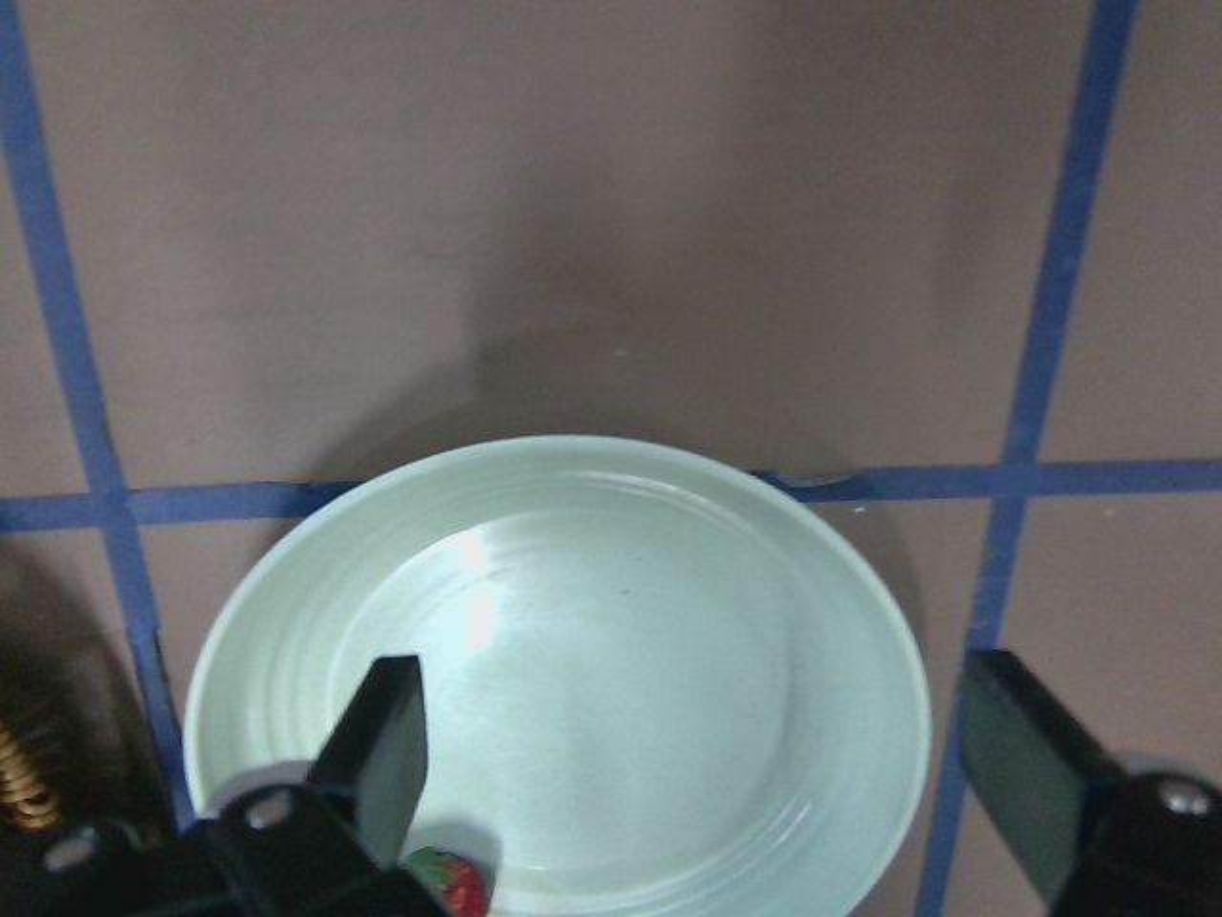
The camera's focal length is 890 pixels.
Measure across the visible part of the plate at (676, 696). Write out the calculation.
Actual span ≈ 18.4 cm
Edge pixels: (193, 676), (923, 676)
Apparent span = 923 - 193 = 730 px
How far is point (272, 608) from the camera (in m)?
0.222
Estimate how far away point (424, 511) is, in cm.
21.5
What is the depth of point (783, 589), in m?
0.235
